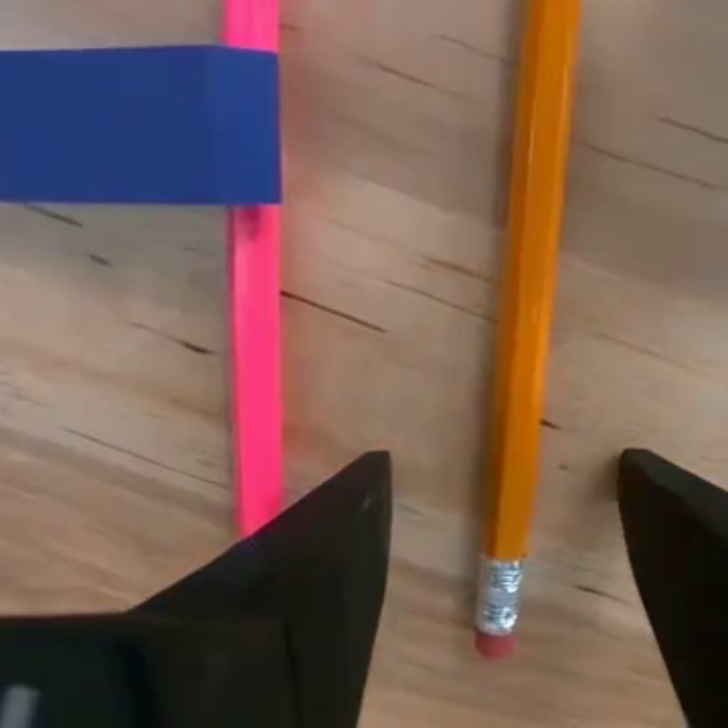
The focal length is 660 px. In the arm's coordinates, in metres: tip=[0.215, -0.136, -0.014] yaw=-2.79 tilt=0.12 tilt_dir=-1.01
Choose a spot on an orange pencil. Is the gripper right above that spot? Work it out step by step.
Orange pencil: at (544, 100)
Going straight down, the gripper lands at: (514, 475)
Offset right in the image ≈ 0.002 m
Offset up in the image ≈ 0.059 m
Image right, in the arm's axes = (cos(yaw), sin(yaw)) = (cos(-2.79), sin(-2.79)) = (-0.939, -0.344)
Image up, in the arm's axes = (-sin(yaw), cos(yaw)) = (0.344, -0.939)
Move = offset right × image right + offset up × image up = 0.002 × (-0.939, -0.344) + 0.059 × (0.344, -0.939) = (0.018, -0.056) m
Target = tip + move = (0.215, -0.136) + (0.018, -0.056) = (0.233, -0.192) m
Length of the move = √(0.018² + (-0.056)²) = 0.059 m
Lined up (within 0.02 m)? 0.059 ≥ 0.02, so no
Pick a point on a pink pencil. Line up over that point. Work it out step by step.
Pink pencil: at (251, 31)
Going straight down, the gripper lands at: (514, 475)
Offset right in the image ≈ -0.037 m
Offset up in the image ≈ 0.067 m
Image right, in the arm's axes = (cos(yaw), sin(yaw)) = (cos(-2.79), sin(-2.79)) = (-0.939, -0.344)
Image up, in the arm's axes = (-sin(yaw), cos(yaw)) = (0.344, -0.939)
Move = offset right × image right + offset up × image up = -0.037 × (-0.939, -0.344) + 0.067 × (0.344, -0.939) = (0.058, -0.050) m
Target = tip + move = (0.215, -0.136) + (0.058, -0.050) = (0.273, -0.186) m
Length of the move = √(0.058² + (-0.050)²) = 0.077 m
Lined up to begin with (within 0.02 m)? 0.077 ≥ 0.02, so no
